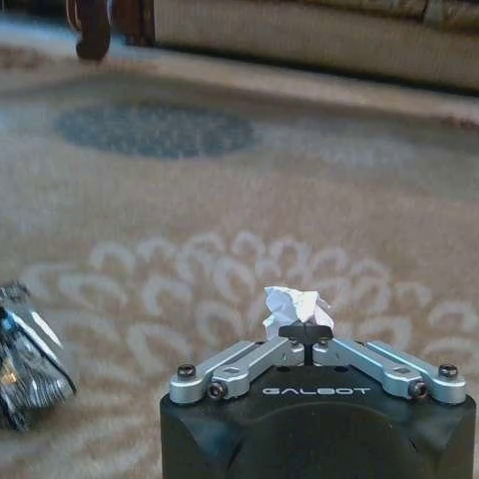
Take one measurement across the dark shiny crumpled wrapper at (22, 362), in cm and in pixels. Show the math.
Physical size ~ 8.0 cm
Endpoints: (22, 284), (22, 430)
Size in pixels = 430 - 284 = 146 px
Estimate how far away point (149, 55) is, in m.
1.560
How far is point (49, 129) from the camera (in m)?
0.638
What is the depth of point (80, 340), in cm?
26.6
